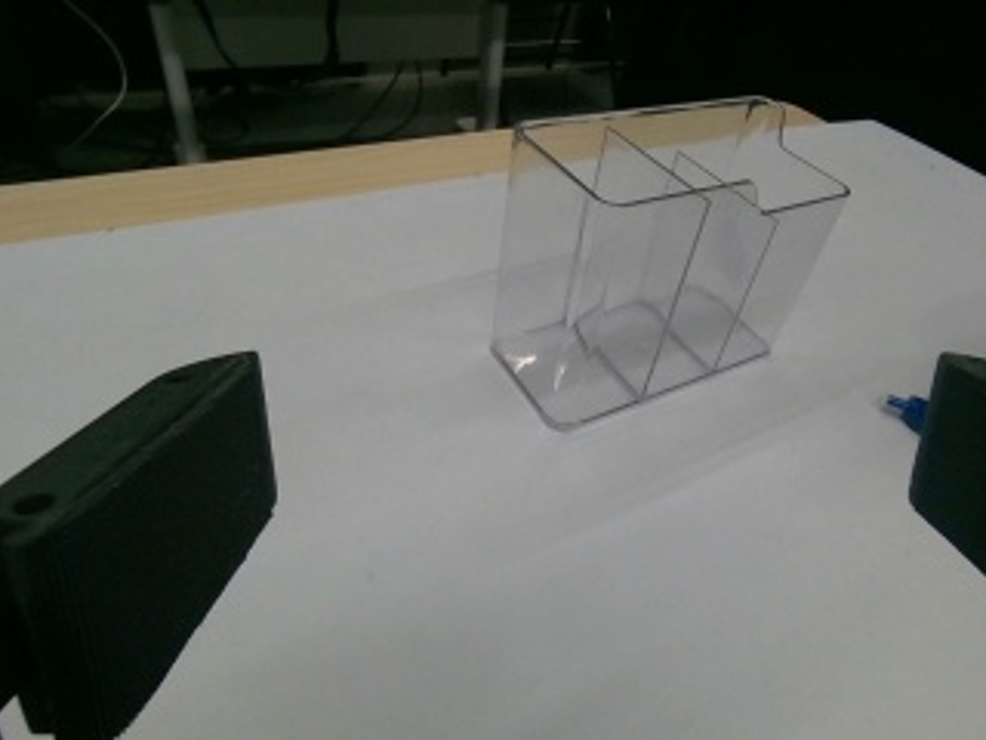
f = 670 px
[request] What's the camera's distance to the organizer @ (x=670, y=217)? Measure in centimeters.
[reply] Approximately 21.3 cm.
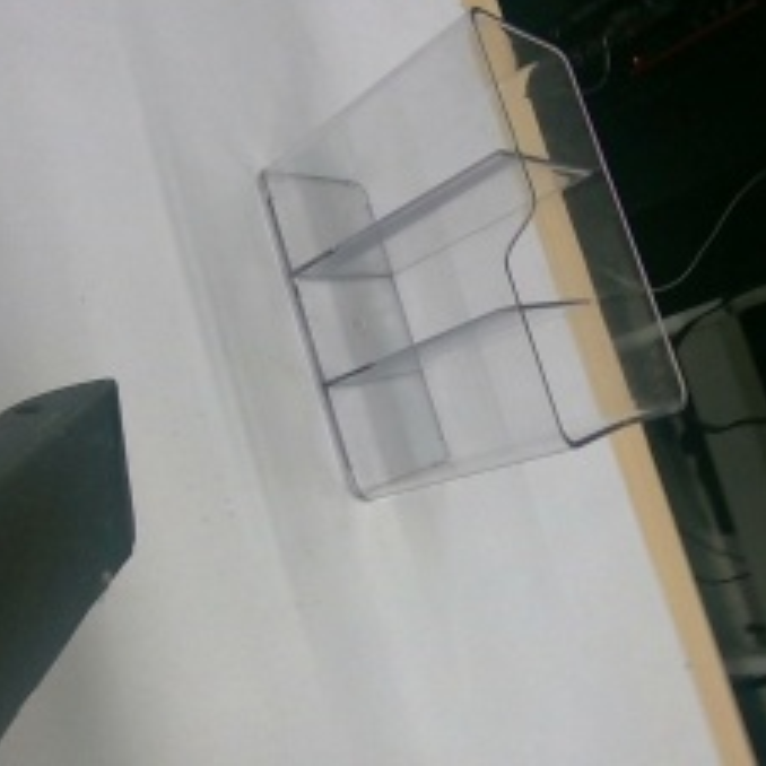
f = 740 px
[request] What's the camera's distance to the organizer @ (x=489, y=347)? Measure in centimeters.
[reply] Approximately 21.4 cm.
